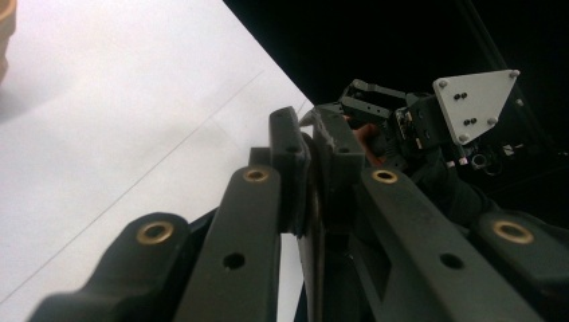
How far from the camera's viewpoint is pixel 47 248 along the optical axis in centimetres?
18.1

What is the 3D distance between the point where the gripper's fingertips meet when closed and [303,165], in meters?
0.02

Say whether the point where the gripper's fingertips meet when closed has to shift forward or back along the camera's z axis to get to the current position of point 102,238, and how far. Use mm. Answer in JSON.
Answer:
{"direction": "forward", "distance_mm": 98}

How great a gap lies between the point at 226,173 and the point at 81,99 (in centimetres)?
14.7

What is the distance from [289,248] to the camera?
0.34 m

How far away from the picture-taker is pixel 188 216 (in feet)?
0.86

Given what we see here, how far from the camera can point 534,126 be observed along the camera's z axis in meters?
1.26

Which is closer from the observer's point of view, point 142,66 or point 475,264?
point 475,264

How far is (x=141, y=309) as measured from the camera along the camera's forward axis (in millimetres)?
46

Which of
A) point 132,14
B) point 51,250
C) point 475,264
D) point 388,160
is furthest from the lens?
point 132,14

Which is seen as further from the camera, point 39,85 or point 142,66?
point 142,66

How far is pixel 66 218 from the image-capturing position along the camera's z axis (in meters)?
0.20

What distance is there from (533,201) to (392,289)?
5.733 ft

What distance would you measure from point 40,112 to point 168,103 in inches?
4.39

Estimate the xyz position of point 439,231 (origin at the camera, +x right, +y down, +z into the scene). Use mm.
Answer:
(32, 15, 60)

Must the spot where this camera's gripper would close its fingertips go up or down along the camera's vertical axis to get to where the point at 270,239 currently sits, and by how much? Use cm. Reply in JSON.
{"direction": "down", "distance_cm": 2.1}

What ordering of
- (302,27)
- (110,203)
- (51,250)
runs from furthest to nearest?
(302,27)
(110,203)
(51,250)

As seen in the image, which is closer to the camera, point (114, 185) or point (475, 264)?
point (475, 264)

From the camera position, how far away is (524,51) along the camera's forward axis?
108.7 cm

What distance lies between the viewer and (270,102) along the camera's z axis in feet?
1.50

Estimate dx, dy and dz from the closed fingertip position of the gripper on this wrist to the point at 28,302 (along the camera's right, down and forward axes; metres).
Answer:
(-0.150, 0.085, 0.057)

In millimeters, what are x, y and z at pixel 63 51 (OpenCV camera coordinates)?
(-191, -95, 249)

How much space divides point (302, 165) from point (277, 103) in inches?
15.51

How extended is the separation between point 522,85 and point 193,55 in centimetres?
134.3

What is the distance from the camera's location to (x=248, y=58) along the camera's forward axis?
472 millimetres

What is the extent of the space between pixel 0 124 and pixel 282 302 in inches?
10.61

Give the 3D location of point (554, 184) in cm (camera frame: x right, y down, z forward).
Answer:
(121.7, 10.5, 130.1)
